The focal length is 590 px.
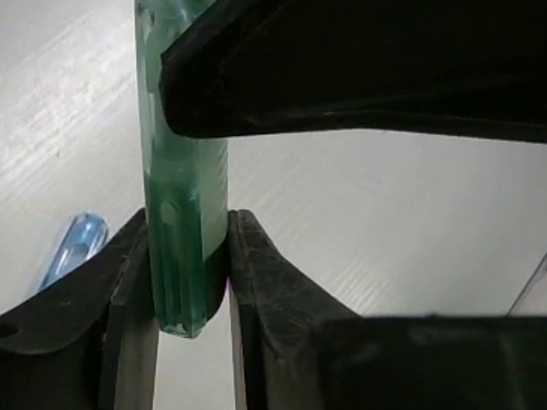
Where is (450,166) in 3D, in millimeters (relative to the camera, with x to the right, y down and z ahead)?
(119, -27, 409)

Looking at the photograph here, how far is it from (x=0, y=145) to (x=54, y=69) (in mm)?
55

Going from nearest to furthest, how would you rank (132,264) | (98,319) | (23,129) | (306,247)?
(98,319) < (132,264) < (23,129) < (306,247)

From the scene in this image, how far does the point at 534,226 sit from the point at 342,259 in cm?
14.9

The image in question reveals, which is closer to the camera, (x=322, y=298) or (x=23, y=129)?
(x=322, y=298)

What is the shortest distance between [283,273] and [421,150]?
322 mm

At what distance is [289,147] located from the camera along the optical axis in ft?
1.21

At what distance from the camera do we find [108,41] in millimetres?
342

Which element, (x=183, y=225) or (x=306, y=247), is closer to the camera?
(x=183, y=225)

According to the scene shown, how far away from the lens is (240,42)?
0.262 feet

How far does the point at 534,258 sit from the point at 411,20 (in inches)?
14.90

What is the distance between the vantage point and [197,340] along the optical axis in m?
0.33

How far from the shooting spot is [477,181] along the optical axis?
1.361 ft

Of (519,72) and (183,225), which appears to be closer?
(519,72)

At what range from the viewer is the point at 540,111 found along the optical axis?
3.71 inches

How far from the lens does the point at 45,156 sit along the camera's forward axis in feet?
1.04

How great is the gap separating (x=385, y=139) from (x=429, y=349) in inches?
14.54

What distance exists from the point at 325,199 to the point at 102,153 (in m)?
0.14

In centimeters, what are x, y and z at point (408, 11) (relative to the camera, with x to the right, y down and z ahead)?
(1.8, -2.6, 7.9)

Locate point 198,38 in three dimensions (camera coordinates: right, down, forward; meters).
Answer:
(-0.011, -0.024, 0.082)

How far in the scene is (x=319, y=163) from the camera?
0.38 meters

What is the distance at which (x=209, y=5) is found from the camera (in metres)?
0.09

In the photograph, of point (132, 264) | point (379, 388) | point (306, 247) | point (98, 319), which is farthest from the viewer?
point (306, 247)
